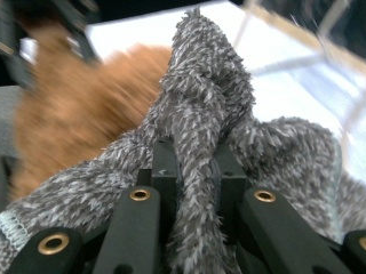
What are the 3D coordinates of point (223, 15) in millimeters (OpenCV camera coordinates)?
(94, -287, 593)

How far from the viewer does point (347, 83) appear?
1.320 feet

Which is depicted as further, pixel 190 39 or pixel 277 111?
pixel 277 111

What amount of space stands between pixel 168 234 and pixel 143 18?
591 millimetres

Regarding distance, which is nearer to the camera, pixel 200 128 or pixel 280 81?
pixel 200 128

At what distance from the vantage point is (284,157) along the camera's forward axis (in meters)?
0.103

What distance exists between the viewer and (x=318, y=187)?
9.9 cm

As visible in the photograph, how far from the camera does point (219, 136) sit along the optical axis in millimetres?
98

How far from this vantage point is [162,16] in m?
0.580

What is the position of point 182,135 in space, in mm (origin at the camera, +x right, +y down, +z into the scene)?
(0, -1, 90)

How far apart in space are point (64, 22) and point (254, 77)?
295mm

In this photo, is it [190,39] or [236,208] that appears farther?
[190,39]

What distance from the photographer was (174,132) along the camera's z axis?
0.310ft

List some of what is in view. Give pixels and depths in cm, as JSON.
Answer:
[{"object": "cloth", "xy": [207, 132], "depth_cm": 9.0}]

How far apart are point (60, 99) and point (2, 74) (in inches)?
51.73

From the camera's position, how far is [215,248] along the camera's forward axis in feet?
0.229

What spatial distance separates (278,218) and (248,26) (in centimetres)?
56.6

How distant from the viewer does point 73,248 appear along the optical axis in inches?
2.10
